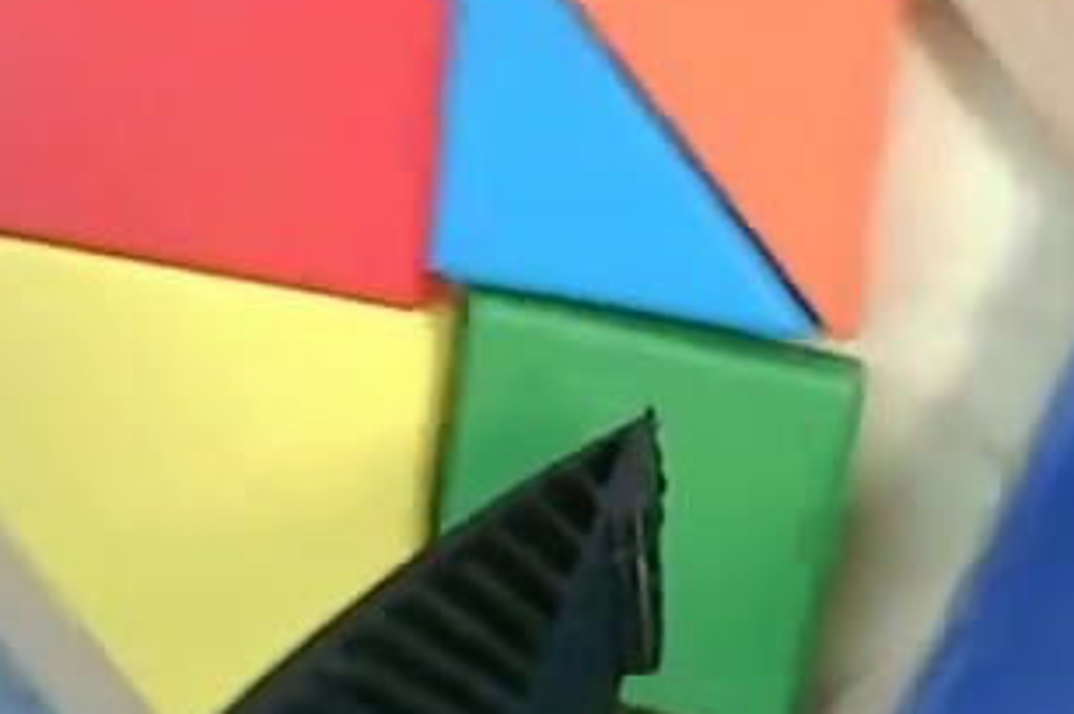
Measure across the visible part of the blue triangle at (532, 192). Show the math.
Physical size ≈ 2.2 cm
Edge pixels: (437, 266), (648, 104)
Size in pixels = √((648 − 437)² + (266 − 104)²) = 266 px
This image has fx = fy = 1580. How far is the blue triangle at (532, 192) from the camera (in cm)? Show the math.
Depth = focal length × physical size / size in pixels = 1580 × 2.2 / 266 = 13.1 cm
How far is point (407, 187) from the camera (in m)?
0.126
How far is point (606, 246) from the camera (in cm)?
12.4
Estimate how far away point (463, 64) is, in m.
0.123
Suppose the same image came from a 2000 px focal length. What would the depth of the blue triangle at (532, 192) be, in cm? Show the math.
Depth = focal length × physical size / size in pixels = 2000 × 2.2 / 266 = 16.5 cm
